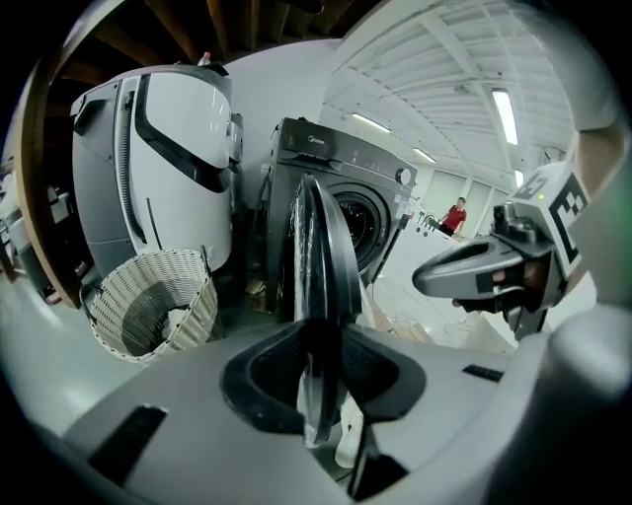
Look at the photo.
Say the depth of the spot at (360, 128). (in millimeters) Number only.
3602
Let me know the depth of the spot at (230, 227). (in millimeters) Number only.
733
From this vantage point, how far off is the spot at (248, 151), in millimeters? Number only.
1369
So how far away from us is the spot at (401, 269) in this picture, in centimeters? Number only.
224.7
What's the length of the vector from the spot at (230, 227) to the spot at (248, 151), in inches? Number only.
47.0
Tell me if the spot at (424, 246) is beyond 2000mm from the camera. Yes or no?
yes
